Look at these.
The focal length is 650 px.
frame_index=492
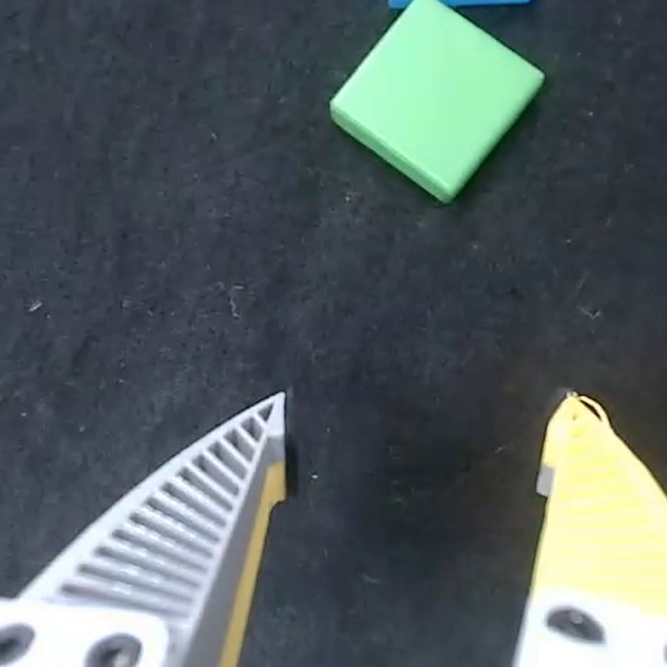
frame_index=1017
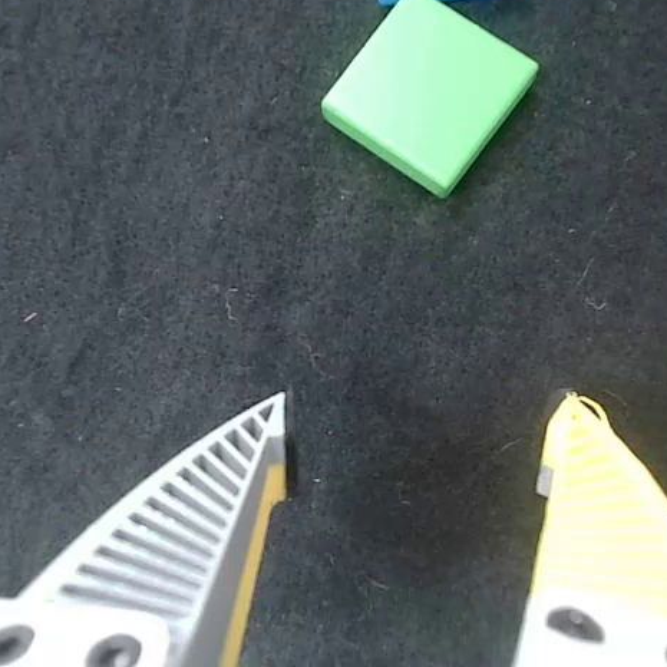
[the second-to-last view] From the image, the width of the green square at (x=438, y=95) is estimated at 4 cm.
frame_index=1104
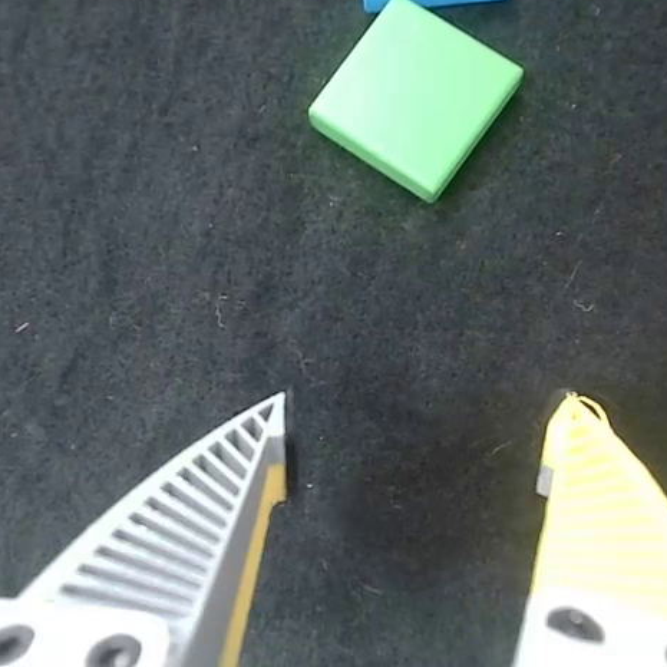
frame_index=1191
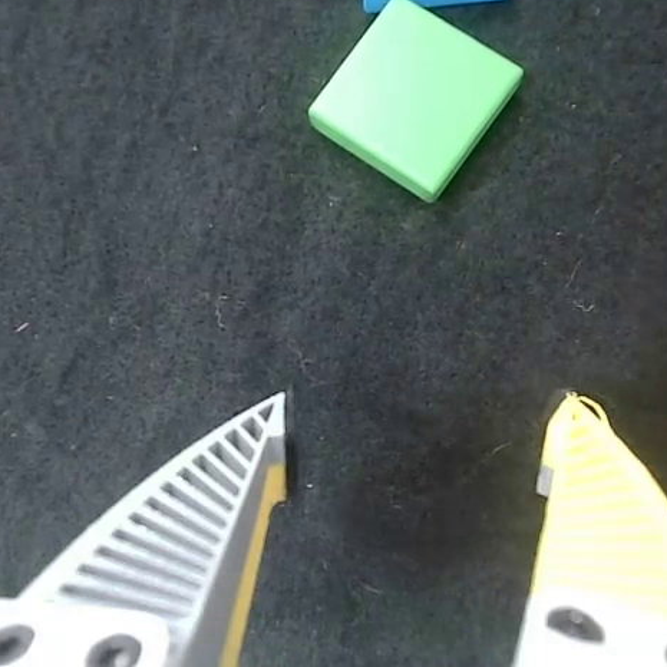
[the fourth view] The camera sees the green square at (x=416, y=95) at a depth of 15 cm.
